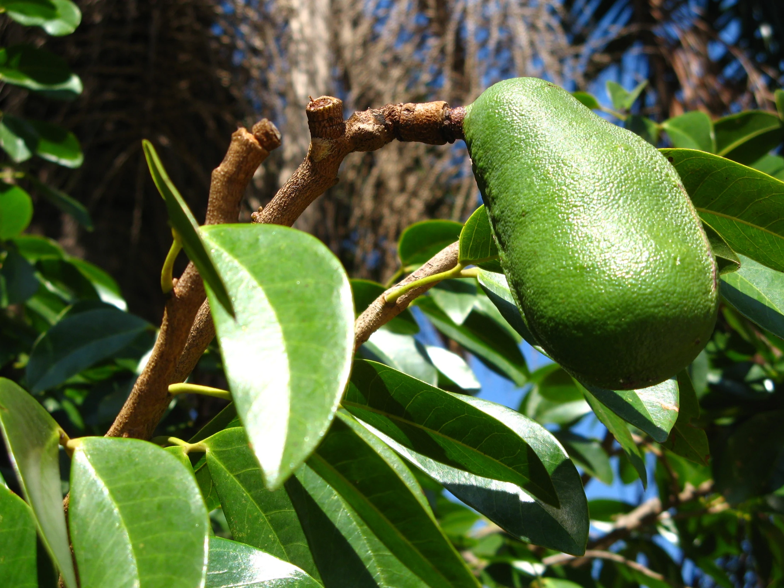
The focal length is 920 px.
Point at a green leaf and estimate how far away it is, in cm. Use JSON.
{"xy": [281, 337], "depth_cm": 23.0}
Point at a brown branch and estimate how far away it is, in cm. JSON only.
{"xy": [191, 284], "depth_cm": 29.9}
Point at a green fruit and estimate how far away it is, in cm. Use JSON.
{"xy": [593, 235], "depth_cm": 24.7}
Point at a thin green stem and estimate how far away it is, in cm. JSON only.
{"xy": [170, 263], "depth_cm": 29.8}
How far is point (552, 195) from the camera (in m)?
0.26
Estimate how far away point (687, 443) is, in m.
0.35
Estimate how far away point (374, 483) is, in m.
0.26
